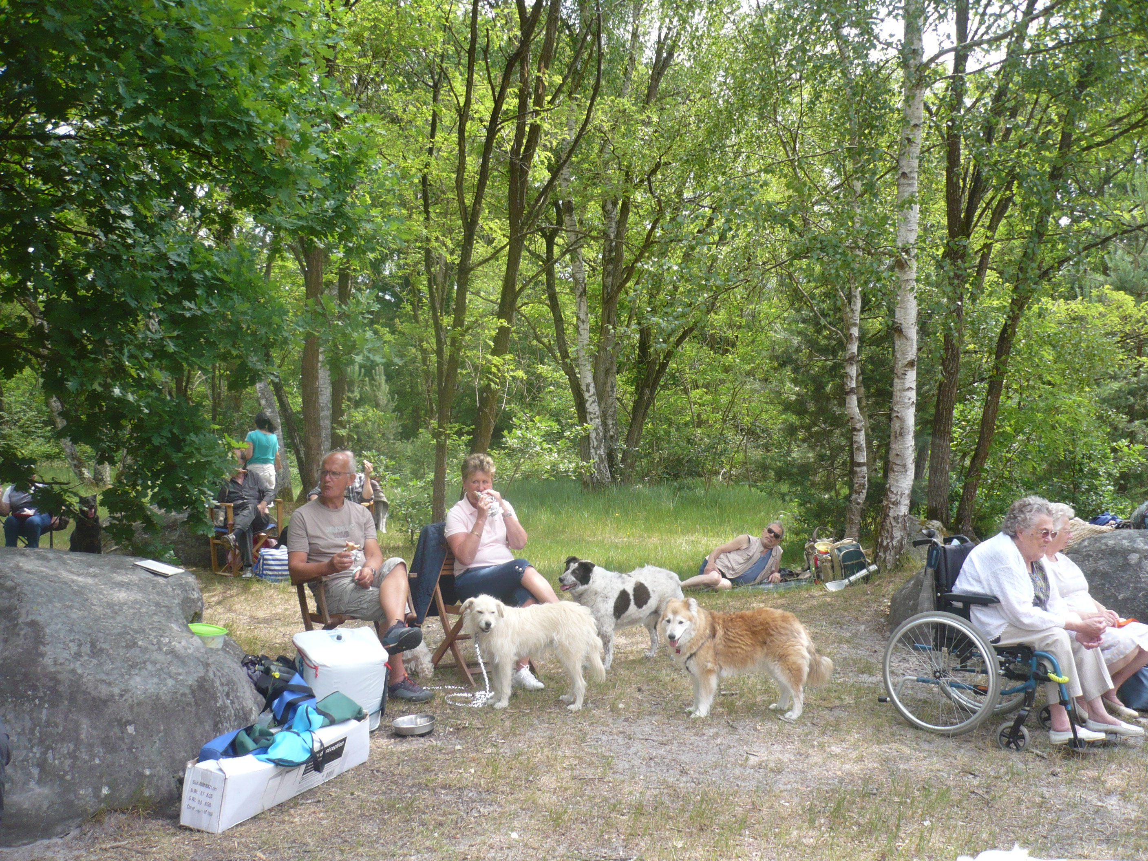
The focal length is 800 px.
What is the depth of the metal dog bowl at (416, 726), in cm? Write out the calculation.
Opposite edges: (392, 725), (434, 723)
Actual span ≈ 22.0 cm
Span in pixels = √((434 - 392)² + (725 - 723)²) = 42 px
Distance = focal length · actual span / span in pixels = 800 · 22.0 / 42 = 419.0 cm
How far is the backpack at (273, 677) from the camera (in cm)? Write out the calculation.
Opposite edges: (242, 660), (312, 694)
Actual span ≈ 39.8 cm
Span in pixels = √((312 - 242)² + (694 - 660)²) = 78 px
Distance = focal length · actual span / span in pixels = 800 · 39.8 / 78 = 408.2 cm
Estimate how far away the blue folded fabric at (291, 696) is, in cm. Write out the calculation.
Opposite edges: (272, 715), (312, 690)
Actual span ≈ 21.8 cm
Span in pixels = √((312 - 272)² + (715 - 690)²) = 47 px
Distance = focal length · actual span / span in pixels = 800 · 21.8 / 47 = 371.1 cm
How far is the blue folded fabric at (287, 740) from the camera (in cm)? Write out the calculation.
Opposite edges: (314, 707), (262, 761)
Actual span ≈ 32.0 cm
Span in pixels = √((314 - 262)² + (761 - 707)²) = 75 px
Distance = focal length · actual span / span in pixels = 800 · 32.0 / 75 = 341.3 cm
